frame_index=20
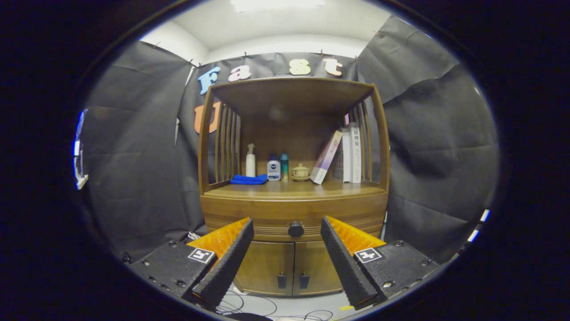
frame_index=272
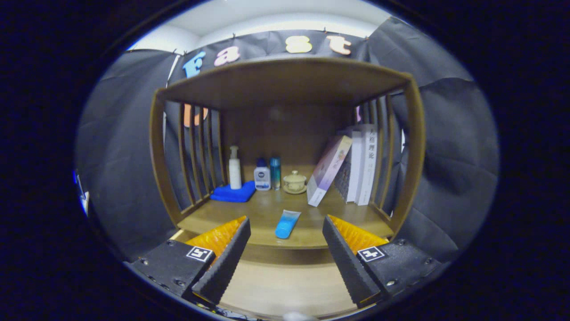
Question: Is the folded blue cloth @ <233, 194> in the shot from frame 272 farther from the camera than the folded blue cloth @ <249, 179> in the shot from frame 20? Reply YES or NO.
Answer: NO

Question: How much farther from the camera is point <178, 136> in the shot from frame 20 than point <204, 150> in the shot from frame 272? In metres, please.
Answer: 0.503

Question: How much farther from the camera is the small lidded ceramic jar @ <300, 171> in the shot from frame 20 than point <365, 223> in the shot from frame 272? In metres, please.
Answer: 0.335

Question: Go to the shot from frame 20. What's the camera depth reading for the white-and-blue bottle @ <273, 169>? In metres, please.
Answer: 0.627

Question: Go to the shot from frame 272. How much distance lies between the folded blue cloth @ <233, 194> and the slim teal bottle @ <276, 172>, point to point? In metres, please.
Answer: 0.162

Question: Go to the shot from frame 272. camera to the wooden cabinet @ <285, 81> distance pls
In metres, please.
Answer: 0.278

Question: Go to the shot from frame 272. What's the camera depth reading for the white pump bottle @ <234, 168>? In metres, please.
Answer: 0.449

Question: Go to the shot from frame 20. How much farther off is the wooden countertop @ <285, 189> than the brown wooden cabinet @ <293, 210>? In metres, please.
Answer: 0.117

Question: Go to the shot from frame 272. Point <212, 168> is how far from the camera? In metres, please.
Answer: 0.442

